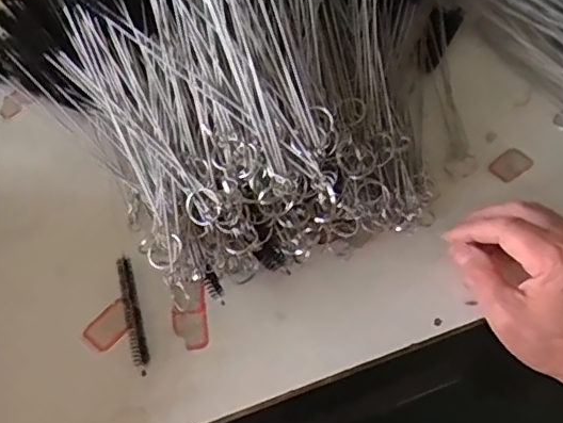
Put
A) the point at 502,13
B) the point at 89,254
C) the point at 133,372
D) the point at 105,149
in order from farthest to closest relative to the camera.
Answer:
1. the point at 502,13
2. the point at 105,149
3. the point at 89,254
4. the point at 133,372

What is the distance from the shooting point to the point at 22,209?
17.88 inches

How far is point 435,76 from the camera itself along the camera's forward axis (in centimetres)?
52.3

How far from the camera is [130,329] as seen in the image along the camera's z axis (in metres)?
0.40

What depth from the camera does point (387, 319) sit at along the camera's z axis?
0.41 meters

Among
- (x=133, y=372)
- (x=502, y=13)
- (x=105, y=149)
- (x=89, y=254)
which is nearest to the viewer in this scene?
(x=133, y=372)

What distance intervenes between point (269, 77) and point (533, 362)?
0.865 ft

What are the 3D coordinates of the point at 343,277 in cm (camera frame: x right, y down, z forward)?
(4.5, 4.7, 42.7)

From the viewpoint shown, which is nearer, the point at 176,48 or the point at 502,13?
the point at 176,48

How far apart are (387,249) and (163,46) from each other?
8.94 inches

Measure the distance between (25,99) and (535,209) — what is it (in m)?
0.41

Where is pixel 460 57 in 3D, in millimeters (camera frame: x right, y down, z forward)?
(157, -136, 527)

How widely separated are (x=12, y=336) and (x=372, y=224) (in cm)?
26.4

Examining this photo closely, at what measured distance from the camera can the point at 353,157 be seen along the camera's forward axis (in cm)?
42.7

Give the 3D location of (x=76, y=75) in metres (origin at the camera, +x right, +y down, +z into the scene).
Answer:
(-0.166, -0.110, 0.481)

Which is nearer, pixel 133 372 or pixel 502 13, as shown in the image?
pixel 133 372

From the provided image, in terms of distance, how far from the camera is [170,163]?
1.380ft

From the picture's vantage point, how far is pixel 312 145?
1.347 feet

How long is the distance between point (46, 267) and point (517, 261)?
0.33 m

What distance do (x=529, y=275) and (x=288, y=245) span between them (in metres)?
0.16

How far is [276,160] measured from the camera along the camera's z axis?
407 millimetres

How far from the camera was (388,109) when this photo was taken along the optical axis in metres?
0.46
